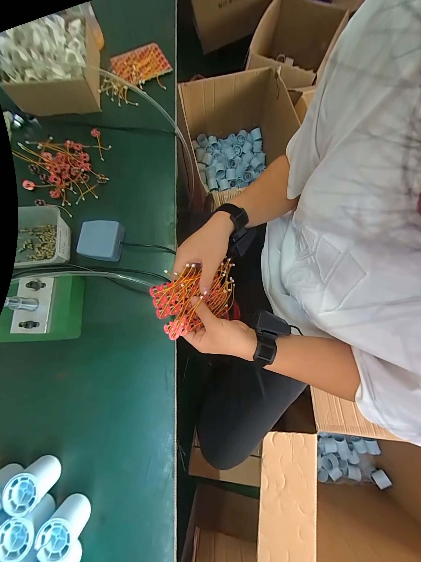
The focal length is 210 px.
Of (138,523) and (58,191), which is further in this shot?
(58,191)

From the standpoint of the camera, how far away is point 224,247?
37.7 centimetres

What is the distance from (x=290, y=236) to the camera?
0.472m

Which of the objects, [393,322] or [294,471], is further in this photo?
[294,471]

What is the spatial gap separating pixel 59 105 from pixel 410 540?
1648 millimetres

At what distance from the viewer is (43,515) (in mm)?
332

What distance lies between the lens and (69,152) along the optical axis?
0.472m

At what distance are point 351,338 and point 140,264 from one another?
408 mm

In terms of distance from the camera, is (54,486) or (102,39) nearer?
(54,486)

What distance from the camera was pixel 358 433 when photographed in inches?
25.70

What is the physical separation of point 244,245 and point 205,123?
102.3 cm

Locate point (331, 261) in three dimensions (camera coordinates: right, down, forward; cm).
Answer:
(18.8, -3.1, 32.2)

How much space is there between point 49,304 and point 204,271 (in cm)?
28.6

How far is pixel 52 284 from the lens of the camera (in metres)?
0.382

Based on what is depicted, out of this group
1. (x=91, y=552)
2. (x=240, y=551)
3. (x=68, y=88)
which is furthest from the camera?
(x=240, y=551)

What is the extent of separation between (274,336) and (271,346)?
1.9 cm

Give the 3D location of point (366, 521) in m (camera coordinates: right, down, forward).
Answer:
(0.562, 0.866, 0.749)

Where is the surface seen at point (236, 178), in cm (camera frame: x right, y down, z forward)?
(14.7, -57.3, 116.0)

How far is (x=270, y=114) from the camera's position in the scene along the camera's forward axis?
3.537 ft

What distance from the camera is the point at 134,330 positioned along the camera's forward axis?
1.470 feet

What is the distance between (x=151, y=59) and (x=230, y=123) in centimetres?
69.3

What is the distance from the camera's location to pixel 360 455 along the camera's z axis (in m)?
0.968

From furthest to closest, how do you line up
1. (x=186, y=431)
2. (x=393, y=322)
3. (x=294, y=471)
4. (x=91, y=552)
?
(x=186, y=431) → (x=294, y=471) → (x=91, y=552) → (x=393, y=322)
